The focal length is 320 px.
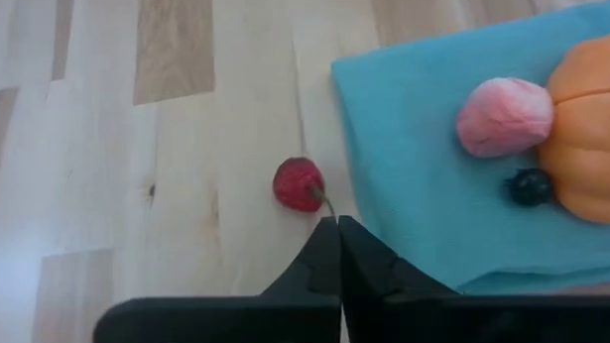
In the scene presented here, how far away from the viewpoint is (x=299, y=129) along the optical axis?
0.512ft

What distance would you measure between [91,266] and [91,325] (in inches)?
1.03

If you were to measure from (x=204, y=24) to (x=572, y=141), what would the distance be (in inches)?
7.11

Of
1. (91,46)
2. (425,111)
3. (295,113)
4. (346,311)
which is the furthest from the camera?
(91,46)

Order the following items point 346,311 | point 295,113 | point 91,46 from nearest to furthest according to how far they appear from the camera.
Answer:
point 346,311 → point 295,113 → point 91,46

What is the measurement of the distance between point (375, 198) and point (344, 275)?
0.05 meters

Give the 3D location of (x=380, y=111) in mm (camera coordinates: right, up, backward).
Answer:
(32, 25, -137)

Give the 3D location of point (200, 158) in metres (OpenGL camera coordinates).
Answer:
(-0.051, 0.007, -0.158)

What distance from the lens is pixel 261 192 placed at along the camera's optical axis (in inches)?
5.88

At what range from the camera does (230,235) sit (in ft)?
0.48

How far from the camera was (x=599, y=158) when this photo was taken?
0.10 m

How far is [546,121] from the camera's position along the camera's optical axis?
0.363ft

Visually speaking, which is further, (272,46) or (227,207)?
(272,46)

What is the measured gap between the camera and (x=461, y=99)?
13.7cm

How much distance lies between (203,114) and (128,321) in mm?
141

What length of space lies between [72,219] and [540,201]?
8.15 inches

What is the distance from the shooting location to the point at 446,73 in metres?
0.14

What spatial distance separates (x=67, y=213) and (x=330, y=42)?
0.520 feet

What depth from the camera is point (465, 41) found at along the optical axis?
0.15m

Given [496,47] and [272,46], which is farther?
[272,46]

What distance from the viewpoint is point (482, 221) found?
0.396ft

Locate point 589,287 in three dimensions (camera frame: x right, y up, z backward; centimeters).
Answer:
(10.7, -4.4, -12.0)

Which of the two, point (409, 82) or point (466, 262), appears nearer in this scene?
point (466, 262)
